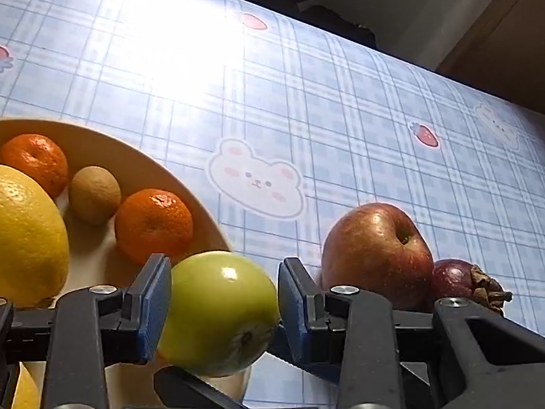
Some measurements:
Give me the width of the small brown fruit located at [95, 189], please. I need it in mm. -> 27
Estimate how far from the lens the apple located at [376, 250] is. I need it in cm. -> 24.5
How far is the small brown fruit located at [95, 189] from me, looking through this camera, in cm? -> 23.8
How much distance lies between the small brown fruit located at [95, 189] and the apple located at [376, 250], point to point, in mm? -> 143
